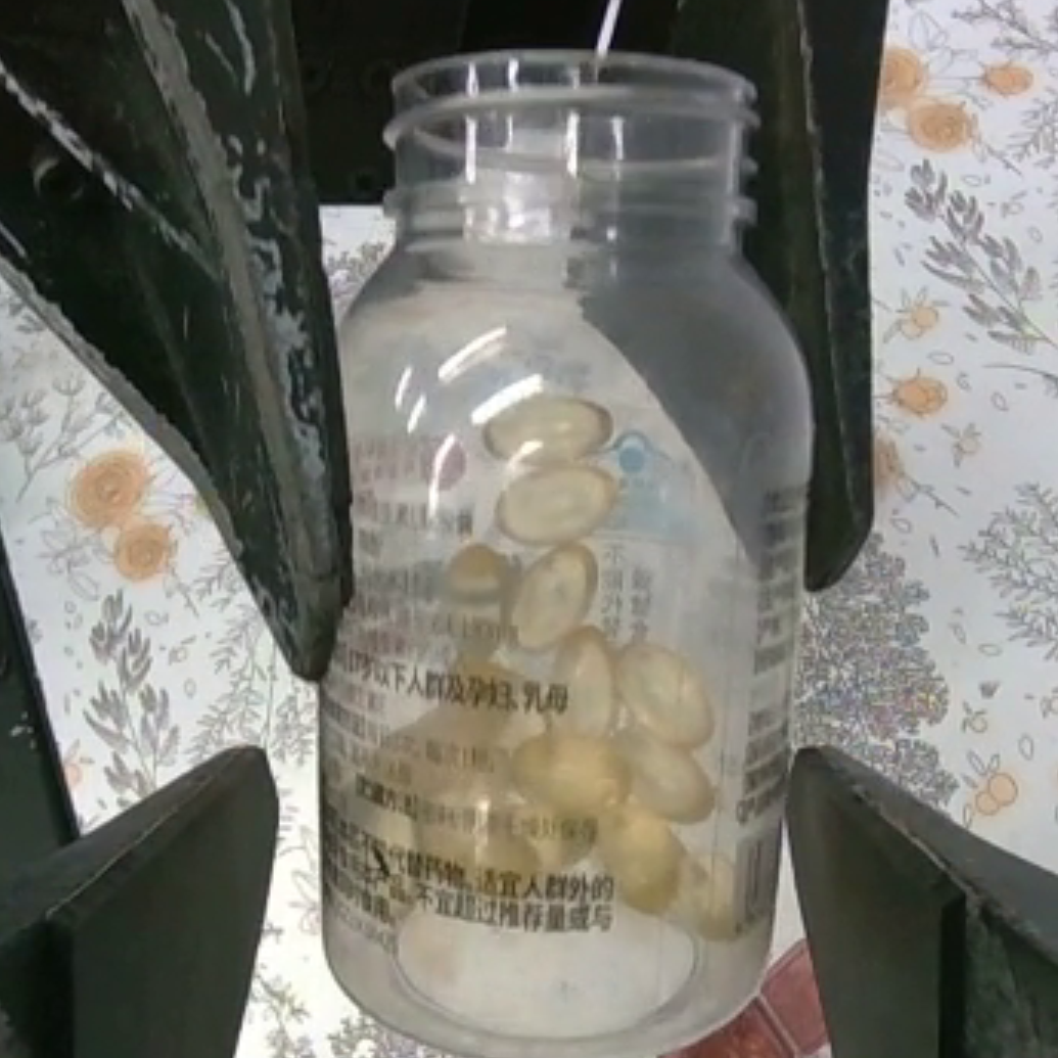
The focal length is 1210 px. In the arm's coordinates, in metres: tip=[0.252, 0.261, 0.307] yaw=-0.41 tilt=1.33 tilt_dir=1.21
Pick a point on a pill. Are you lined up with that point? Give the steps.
Pill: pixel (547, 507)
Where the gripper would land if lowered vertically: (522, 782)
Error right in the image ≈ 0.012 m
Error up in the image ≈ 0.006 m
Image right, in the arm's axes = (cos(yaw), sin(yaw)) = (cos(-0.41), sin(-0.41)) = (0.917, -0.399)
Image up, in the arm's axes = (-sin(yaw), cos(yaw)) = (0.399, 0.917)
Move = error right × image right + error up × image up = 0.012 × (0.917, -0.399) + 0.006 × (0.399, 0.917) = (0.013, 0.001) m
New position = tip + move = (0.252, 0.261) + (0.013, 0.001) = (0.265, 0.262) m
Length of the move = √(0.013² + 0.001²) = 0.013 m
Lined up (within 0.02 m)? 0.013 < 0.02, so yes
